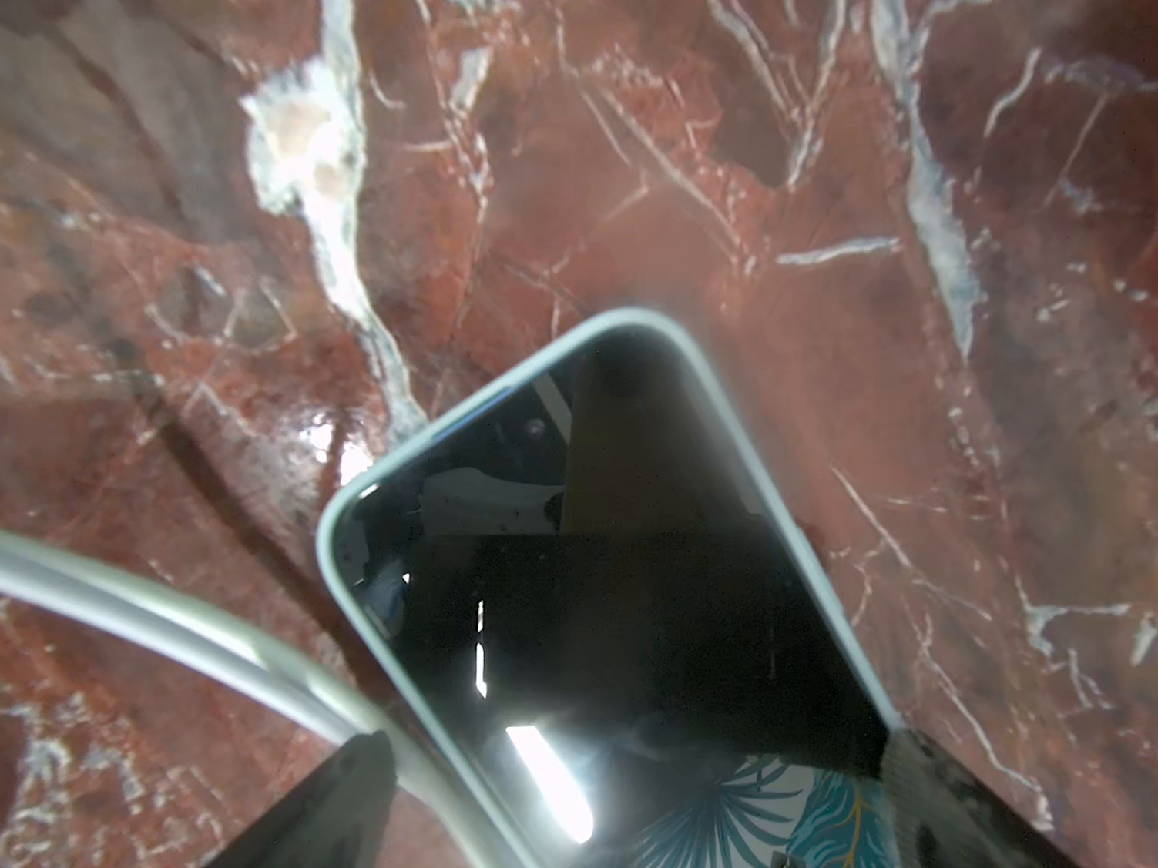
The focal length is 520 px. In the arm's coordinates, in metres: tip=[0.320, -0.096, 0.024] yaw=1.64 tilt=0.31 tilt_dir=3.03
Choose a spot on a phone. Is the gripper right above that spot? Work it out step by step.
Phone: pixel (581, 588)
Spot straight below the gripper: (631, 715)
Gap right in the image ≈ -0.010 m
Gap up in the image ≈ 0.025 m
Image right, in the arm's axes = (cos(yaw), sin(yaw)) = (cos(1.64), sin(1.64)) = (-0.069, 0.998)
Image up, in the arm's axes = (-sin(yaw), cos(yaw)) = (-0.998, -0.069)
Move = gap right × image right + gap up × image up = -0.010 × (-0.069, 0.998) + 0.025 × (-0.998, -0.069) = (-0.024, -0.012) m
New position = tip + move = (0.320, -0.096) + (-0.024, -0.012) = (0.296, -0.108) m
Distance to move = √((-0.024)² + (-0.012)²) = 0.027 m
Lined up (within 0.02 m)? 0.027 ≥ 0.02, so no
